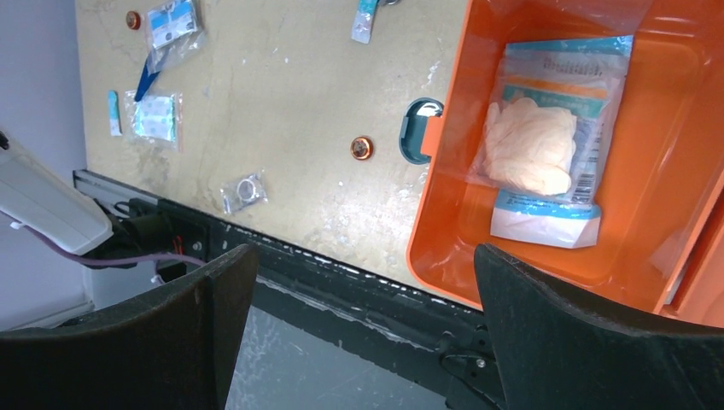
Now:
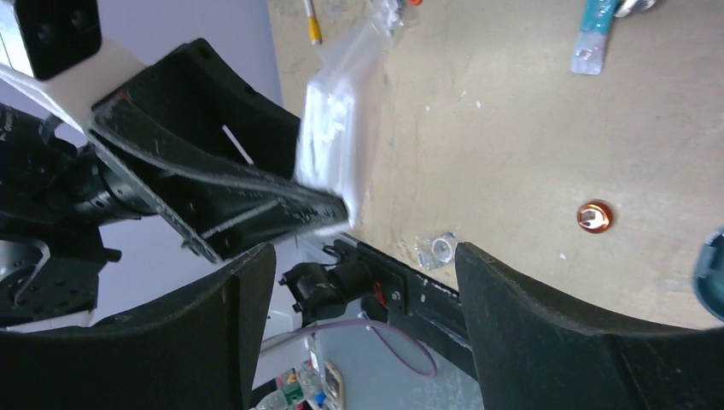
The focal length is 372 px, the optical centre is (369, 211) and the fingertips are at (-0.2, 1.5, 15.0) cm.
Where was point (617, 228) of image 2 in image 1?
[375, 156]
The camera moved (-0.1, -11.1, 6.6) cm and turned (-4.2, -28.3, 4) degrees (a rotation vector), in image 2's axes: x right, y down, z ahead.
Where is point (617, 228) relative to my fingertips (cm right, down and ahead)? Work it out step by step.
Same point in image 1: (375, 156)
Lens distortion: small
Corrected for the turn = (375, 156) rotated by (4.2, 28.3, -4) degrees = (573, 110)
Disparity in y = 110 - 228 = -118 px
Pixels from centre = 110 - 211 = -101 px
Depth = (focal length * move down - pixels from centre * move ahead) / disparity = (372 * (-11.1) - (-101) * 6.6) / (-118) = (-4129.2 - (-666.6)) / (-118) = -3462.6 / (-118) = 29.3 cm
Right of the camera ~ 19.8 cm
Down from the camera ~ 1.4 cm
From the fingertips = (right, down, depth) - fingertips = (19.8, 1.4, 29.3) - (-0.2, 1.5, 15.0) = (20.0, -0.1, 14.3) cm
Between the fingers? no
